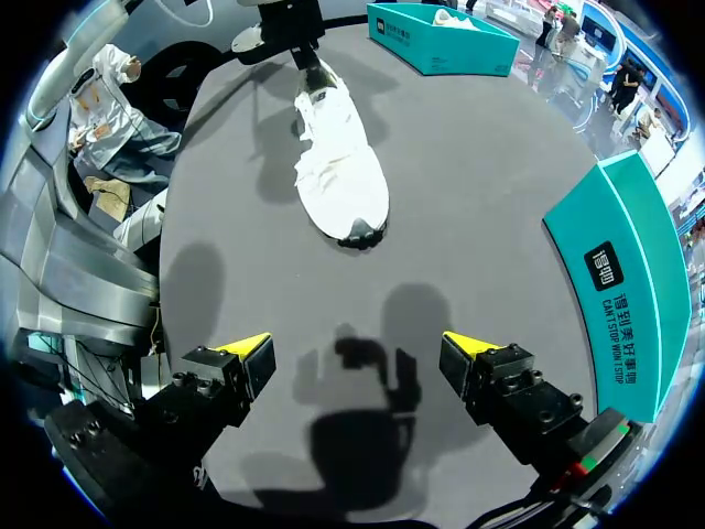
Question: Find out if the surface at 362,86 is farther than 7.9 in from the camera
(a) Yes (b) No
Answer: (a)

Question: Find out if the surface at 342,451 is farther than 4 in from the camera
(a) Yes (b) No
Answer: (a)

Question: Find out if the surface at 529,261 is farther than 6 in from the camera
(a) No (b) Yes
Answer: (b)

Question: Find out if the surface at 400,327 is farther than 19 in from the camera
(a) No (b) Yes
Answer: (a)

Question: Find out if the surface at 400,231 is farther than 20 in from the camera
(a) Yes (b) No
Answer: (b)

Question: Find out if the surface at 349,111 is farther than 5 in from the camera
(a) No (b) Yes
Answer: (b)

